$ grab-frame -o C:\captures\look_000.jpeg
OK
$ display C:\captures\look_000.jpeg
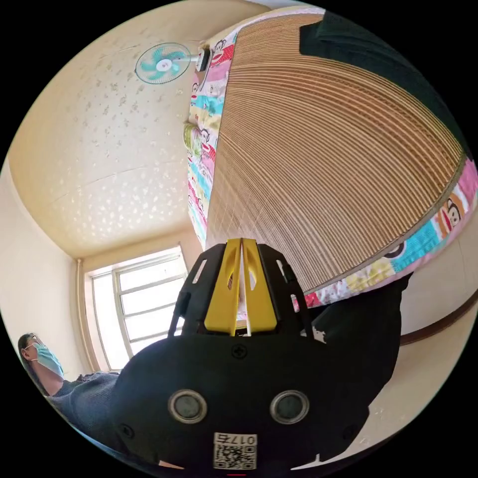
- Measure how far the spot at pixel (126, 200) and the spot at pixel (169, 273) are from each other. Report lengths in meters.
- Approximately 1.3 m
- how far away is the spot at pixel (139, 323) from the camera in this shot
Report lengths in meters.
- Approximately 1.7 m
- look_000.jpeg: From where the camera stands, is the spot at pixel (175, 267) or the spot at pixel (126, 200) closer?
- The spot at pixel (126, 200)
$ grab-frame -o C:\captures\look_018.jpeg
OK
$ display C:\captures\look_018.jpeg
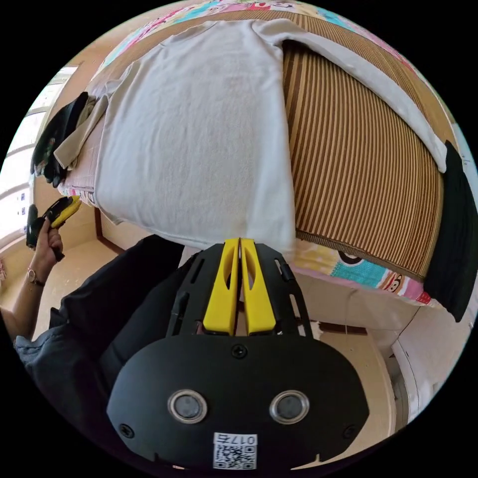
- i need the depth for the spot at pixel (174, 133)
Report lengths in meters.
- Approximately 0.2 m
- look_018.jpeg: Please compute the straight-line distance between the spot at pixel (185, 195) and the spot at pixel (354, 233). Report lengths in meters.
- Approximately 0.3 m
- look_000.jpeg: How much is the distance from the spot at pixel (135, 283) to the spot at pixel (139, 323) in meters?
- Approximately 0.7 m
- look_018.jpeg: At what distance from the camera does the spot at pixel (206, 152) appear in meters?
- Approximately 0.2 m
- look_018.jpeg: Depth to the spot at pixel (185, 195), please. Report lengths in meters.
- Approximately 0.2 m
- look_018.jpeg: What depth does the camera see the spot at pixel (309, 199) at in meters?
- Approximately 0.2 m
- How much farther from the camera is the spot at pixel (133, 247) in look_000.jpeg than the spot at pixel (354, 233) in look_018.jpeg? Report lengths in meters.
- 1.8 m
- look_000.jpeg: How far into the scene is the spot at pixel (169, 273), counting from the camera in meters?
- Approximately 2.2 m
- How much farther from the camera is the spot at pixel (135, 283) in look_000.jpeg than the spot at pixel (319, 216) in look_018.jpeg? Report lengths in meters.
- 1.7 m
